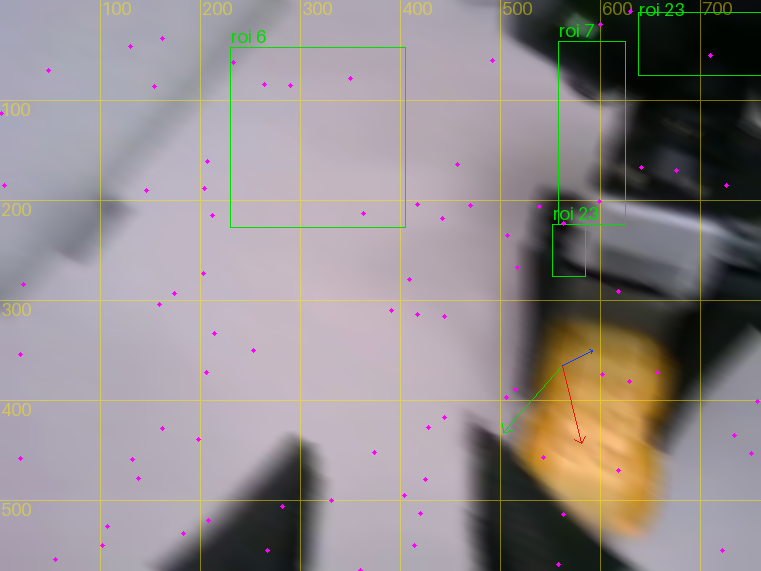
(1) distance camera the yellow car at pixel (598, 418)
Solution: 0.203 metres
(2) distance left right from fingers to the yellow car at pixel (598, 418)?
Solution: right by 0.091 metres
